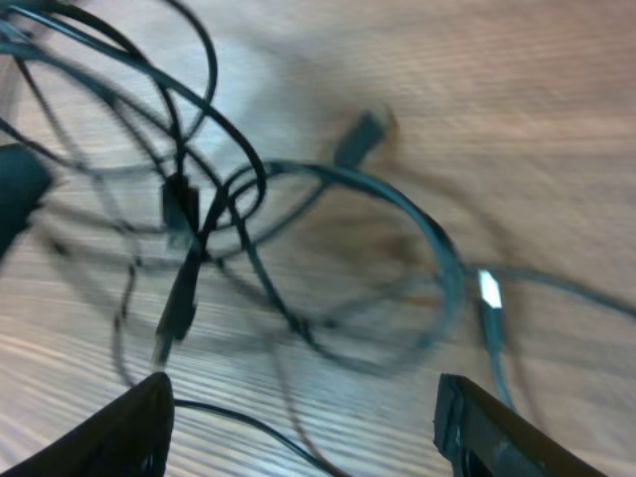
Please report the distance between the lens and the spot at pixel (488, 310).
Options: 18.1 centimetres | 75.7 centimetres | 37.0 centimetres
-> 18.1 centimetres
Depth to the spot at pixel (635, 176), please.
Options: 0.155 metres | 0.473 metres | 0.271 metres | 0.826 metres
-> 0.155 metres
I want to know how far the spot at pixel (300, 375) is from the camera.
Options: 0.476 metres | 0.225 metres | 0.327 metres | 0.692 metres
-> 0.225 metres
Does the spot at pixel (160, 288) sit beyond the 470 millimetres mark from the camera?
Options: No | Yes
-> No
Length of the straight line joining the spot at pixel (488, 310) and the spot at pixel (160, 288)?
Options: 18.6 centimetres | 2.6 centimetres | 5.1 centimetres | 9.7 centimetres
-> 18.6 centimetres
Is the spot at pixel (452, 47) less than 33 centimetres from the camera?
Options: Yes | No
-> Yes
